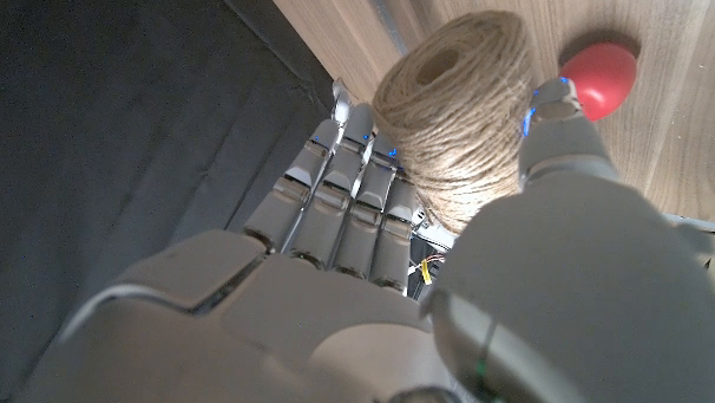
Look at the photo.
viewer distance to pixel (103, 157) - 18.2 in
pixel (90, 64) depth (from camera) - 17.2 in
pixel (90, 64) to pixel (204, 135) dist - 7.0 in
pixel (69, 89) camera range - 16.9 in
